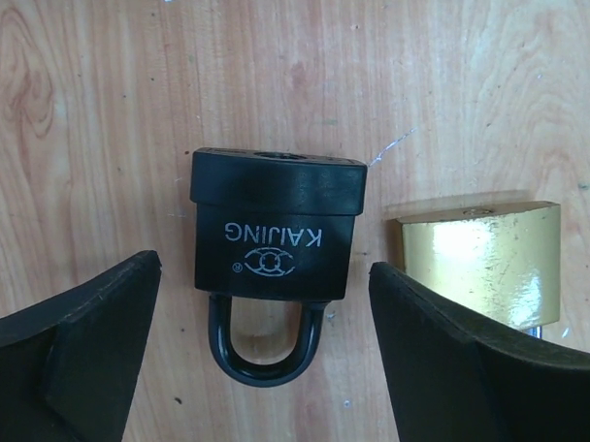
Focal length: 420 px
Q1. One statement says the brass padlock at pixel (477, 258) is right of the image centre; another says it is left. Which should be accepted, the first or the second?
Options: the second | the first
A1. the first

Q2. Numbering the items starting from the image's left edge, which gets number 1, the black padlock at pixel (276, 229) or the brass padlock at pixel (477, 258)?
Options: the brass padlock | the black padlock
A2. the black padlock

